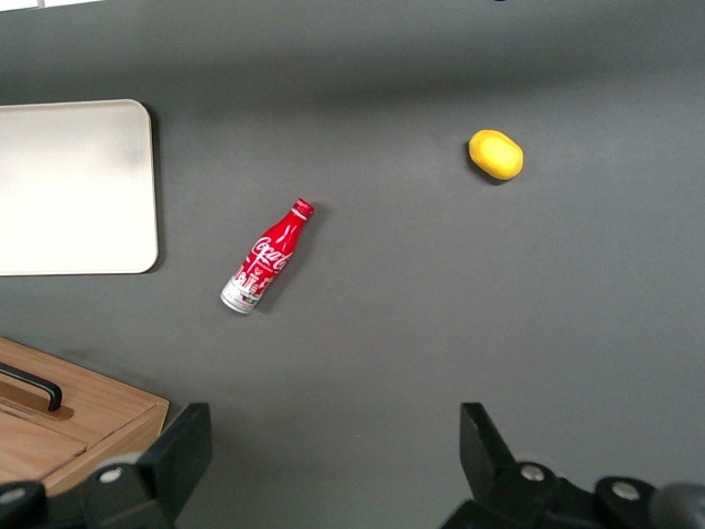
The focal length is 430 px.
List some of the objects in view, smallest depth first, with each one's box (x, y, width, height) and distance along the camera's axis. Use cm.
- wooden box: [0, 338, 169, 157], 58.3 cm
- yellow lemon: [469, 130, 54, 51], 59.1 cm
- red coca-cola bottle: [220, 198, 94, 116], 61.2 cm
- white tray: [0, 100, 158, 176], 66.8 cm

